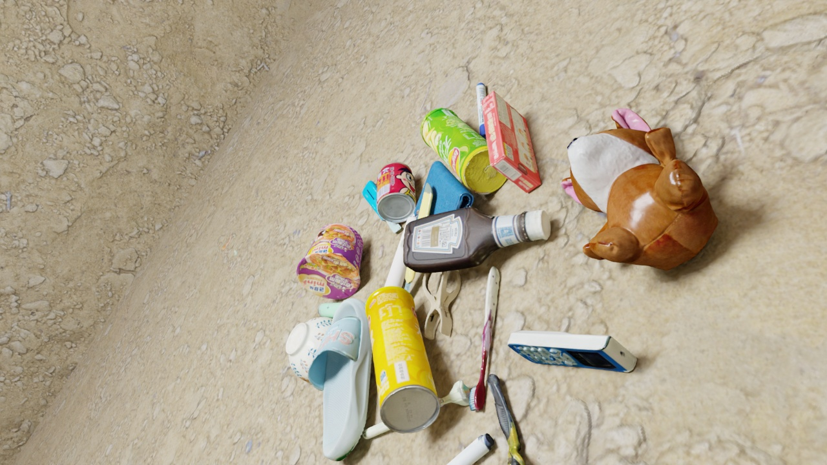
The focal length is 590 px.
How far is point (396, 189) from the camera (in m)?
0.986
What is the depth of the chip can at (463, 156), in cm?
92.3
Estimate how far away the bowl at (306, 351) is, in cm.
98.3
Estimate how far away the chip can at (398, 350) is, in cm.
75.6
